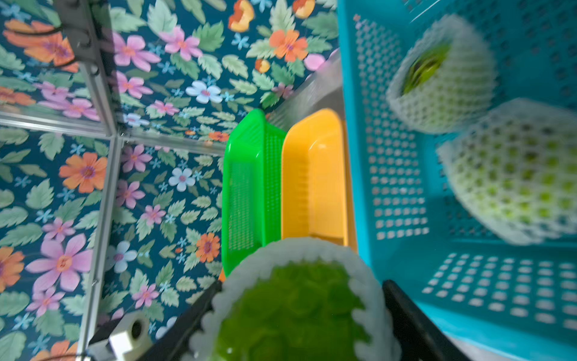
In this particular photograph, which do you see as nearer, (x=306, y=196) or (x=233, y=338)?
(x=233, y=338)

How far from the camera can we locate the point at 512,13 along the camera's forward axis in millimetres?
184

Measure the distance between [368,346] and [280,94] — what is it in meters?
0.556

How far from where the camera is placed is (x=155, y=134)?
0.767m

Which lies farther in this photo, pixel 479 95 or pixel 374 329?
pixel 479 95

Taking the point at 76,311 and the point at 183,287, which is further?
the point at 183,287

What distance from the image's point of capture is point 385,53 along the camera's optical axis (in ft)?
0.796

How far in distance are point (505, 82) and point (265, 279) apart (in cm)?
27.7

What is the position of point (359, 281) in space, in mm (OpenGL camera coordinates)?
(27, -35, -76)

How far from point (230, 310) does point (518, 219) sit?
0.607ft

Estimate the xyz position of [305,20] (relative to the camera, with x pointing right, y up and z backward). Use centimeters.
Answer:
(3.0, 25.7, -34.2)

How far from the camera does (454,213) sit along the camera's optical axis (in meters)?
0.216

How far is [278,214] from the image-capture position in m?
0.407

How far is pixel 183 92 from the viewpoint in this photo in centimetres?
54.2

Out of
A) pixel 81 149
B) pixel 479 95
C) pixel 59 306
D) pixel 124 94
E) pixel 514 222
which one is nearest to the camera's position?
pixel 514 222

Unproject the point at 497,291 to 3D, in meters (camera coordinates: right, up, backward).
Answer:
(0.151, -0.075, -0.140)

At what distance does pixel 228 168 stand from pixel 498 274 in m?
0.582

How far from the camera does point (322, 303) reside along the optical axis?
0.071 meters

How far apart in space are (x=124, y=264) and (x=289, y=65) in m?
0.768

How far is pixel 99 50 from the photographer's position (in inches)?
15.94

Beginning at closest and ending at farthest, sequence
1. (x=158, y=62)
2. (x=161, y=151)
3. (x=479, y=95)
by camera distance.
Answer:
(x=479, y=95) → (x=158, y=62) → (x=161, y=151)

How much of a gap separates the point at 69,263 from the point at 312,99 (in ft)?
2.649

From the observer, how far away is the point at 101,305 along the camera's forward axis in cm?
65.1
